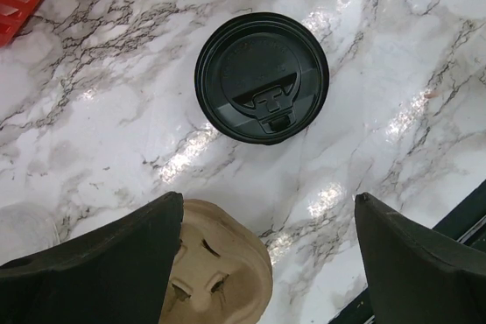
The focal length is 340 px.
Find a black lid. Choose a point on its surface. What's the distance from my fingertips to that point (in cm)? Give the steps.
Where the fingertips would meet: at (267, 201), depth ≈ 14.9 cm
Black lid: at (261, 73), depth ≈ 24.9 cm
Forward = object depth − fingertip depth = 24.9 − 14.9 = 10.0 cm
Right of the fingertips ≈ -0.9 cm
Down from the fingertips ≈ -8.0 cm
Straight-line distance = √(forward² + right² + down²) = √(10.0² + (-0.9)² + (-8.0)²) = 12.8 cm
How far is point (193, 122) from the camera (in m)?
0.293
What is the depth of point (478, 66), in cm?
29.7
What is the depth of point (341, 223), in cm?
30.7
